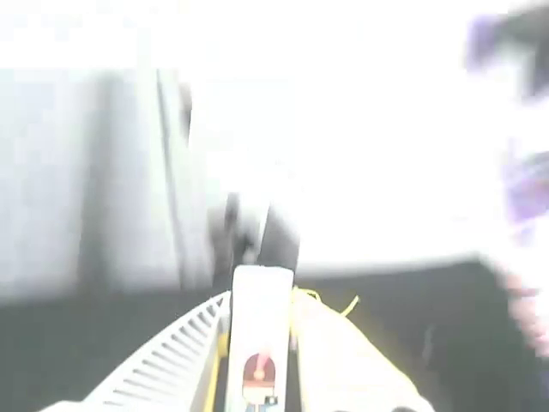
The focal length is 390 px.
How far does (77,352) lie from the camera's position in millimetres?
385

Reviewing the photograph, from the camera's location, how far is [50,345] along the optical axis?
0.388m

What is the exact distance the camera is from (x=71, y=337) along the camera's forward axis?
0.398 meters

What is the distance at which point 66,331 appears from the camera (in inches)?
15.89

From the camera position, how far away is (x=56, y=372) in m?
0.366

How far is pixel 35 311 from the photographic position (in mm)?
420

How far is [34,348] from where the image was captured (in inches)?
15.10

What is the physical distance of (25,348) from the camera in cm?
38.2
